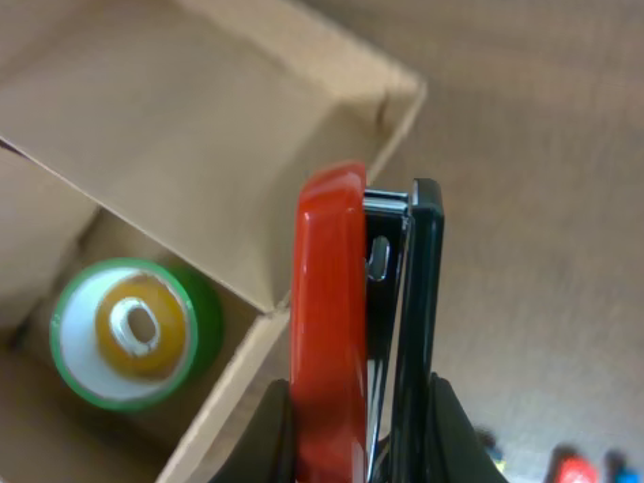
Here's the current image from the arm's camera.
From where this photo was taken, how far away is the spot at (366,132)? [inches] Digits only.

10.2

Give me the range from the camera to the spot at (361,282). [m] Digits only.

0.072

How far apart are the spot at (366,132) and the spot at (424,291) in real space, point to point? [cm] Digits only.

20.1

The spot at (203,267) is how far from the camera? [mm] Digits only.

222

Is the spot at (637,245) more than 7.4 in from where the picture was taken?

yes

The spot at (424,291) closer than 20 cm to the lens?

yes

